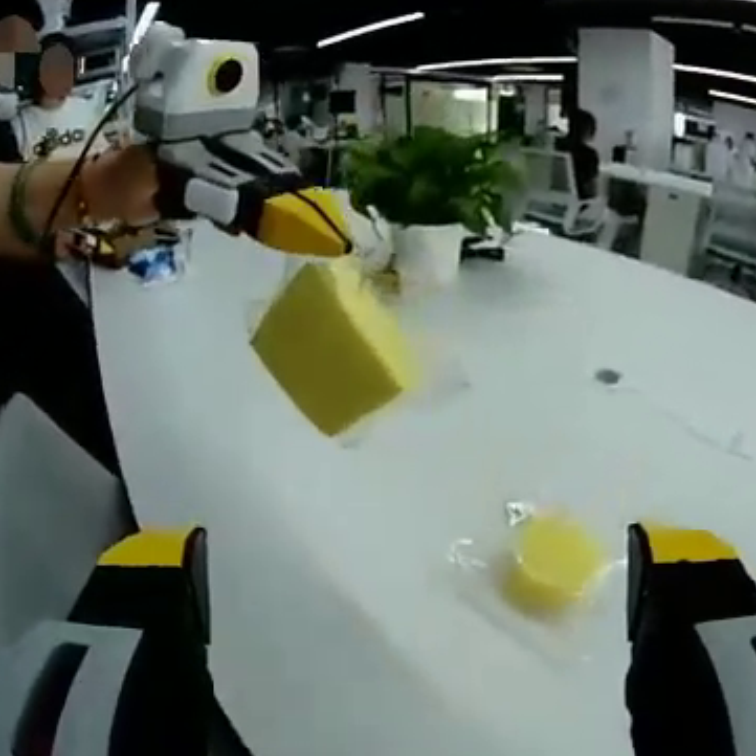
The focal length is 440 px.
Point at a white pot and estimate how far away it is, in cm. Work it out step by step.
Position in the image: (426, 252)
Edges: (394, 255), (459, 255)
Size in the image = 459 - 394 = 65 px
True size ≈ 13.2 cm
Depth = focal length × true size / size in the image = 440 × 13.2 / 65 = 89.4 cm
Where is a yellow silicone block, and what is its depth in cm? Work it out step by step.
Position in the image: (334, 346)
Edges: (289, 284), (376, 407)
Size in the image = √((376 - 289)² + (407 - 284)²) = 151 px
True size ≈ 8.6 cm
Depth = focal length × true size / size in the image = 440 × 8.6 / 151 = 25.1 cm
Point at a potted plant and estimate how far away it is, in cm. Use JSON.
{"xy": [436, 183], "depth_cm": 77.8}
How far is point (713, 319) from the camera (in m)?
0.760
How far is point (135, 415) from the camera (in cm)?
51.9
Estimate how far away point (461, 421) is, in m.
0.522
